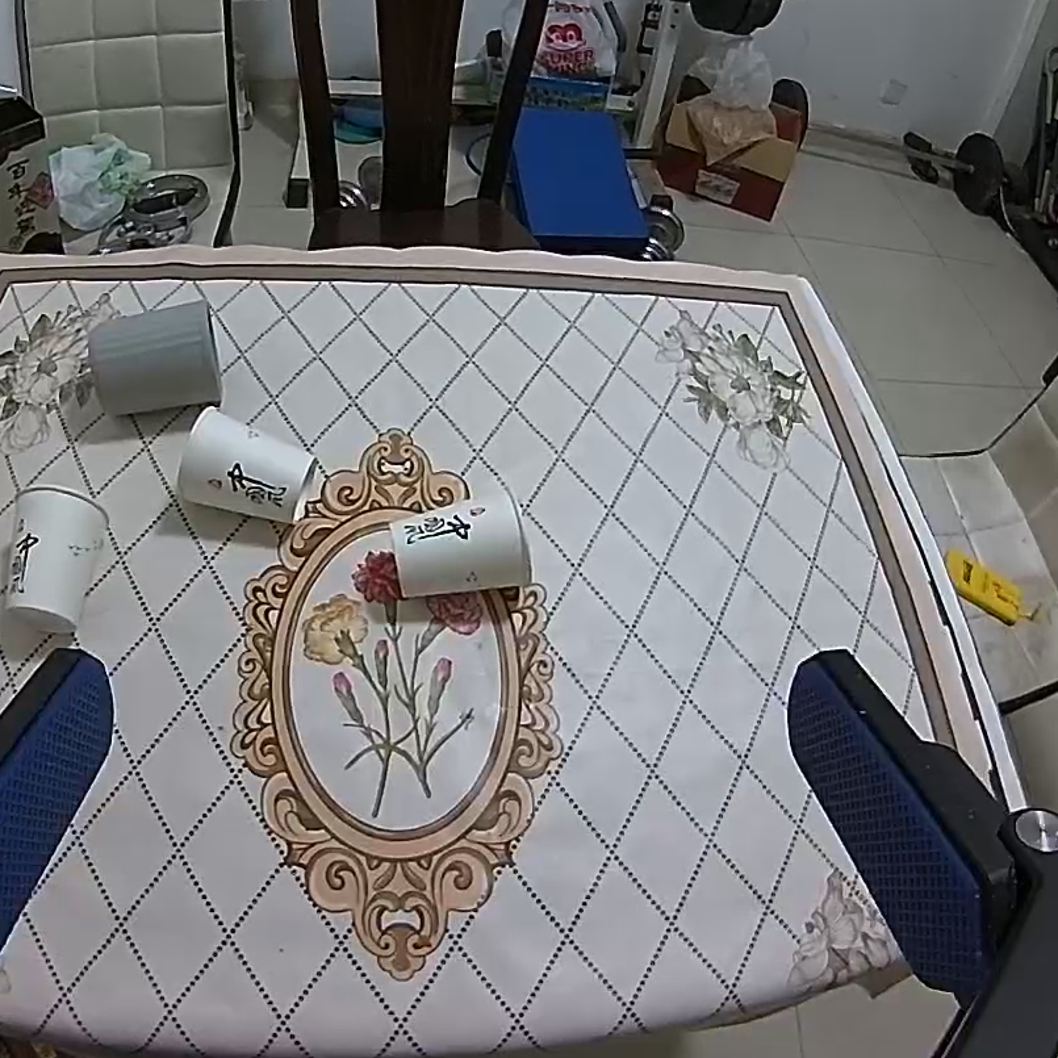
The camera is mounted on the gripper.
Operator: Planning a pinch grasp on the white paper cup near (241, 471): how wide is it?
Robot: 0.061 meters.
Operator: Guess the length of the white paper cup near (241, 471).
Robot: 0.093 meters.
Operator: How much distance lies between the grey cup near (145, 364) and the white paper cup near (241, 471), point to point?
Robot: 0.131 meters.
